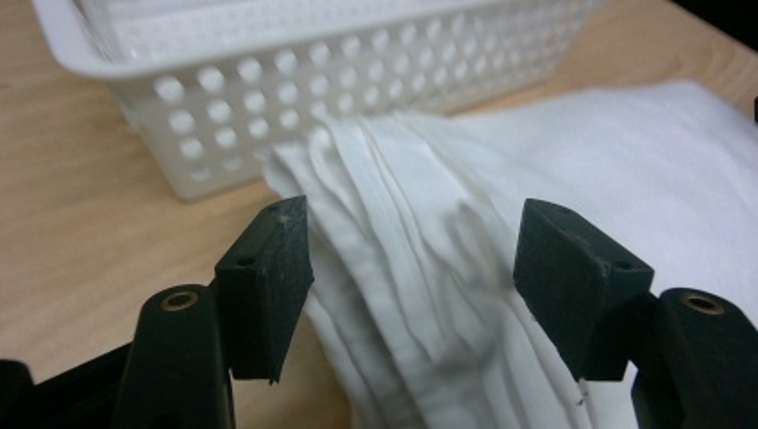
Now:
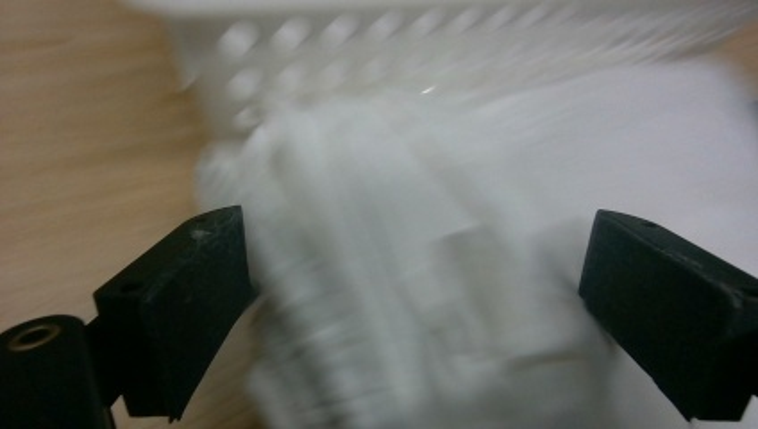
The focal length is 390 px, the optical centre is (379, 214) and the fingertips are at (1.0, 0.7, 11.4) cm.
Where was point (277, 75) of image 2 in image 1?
[157, 86]
